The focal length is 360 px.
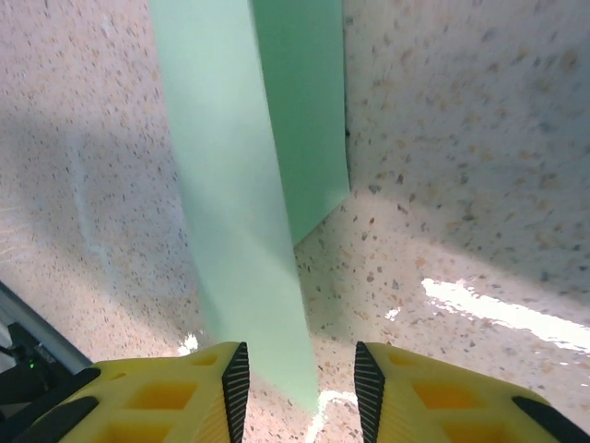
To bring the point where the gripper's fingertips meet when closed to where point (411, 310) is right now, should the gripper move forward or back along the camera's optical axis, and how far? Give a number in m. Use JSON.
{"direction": "forward", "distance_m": 0.038}

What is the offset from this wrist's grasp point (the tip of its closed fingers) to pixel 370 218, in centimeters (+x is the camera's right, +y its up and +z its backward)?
(2.5, 3.7, -3.7)

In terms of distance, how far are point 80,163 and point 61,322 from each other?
0.209m

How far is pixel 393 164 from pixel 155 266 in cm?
16.8

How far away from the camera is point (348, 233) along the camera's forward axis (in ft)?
0.451

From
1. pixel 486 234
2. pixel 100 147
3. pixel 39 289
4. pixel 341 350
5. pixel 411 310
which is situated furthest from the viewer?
pixel 39 289

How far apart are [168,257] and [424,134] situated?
0.536ft

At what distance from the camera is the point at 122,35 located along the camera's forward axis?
0.183 metres

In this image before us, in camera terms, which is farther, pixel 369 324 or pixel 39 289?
pixel 39 289

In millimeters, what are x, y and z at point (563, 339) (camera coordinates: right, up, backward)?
(78, -33, -104)

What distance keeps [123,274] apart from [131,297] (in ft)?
0.059

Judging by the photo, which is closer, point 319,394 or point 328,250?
point 328,250

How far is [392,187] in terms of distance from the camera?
4.81 inches

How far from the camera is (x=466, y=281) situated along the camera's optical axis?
0.382 feet

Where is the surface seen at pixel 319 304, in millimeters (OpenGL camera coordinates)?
(10, -34, -156)

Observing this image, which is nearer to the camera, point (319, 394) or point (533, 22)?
point (533, 22)

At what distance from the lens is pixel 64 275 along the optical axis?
0.325m

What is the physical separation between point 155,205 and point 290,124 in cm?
11.3

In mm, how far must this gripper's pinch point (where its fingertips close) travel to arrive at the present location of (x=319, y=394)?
92

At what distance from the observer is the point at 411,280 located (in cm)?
12.8

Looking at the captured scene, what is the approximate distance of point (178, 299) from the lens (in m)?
0.222

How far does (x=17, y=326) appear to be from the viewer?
1.524ft

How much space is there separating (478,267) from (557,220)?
2.5cm

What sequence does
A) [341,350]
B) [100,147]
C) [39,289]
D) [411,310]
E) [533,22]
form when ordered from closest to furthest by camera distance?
1. [533,22]
2. [411,310]
3. [341,350]
4. [100,147]
5. [39,289]

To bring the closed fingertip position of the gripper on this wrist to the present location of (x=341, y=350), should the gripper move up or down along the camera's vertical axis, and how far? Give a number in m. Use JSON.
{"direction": "down", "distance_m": 0.019}

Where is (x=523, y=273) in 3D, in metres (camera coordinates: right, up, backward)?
(0.067, -0.014, -0.106)

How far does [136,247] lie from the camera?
234 millimetres
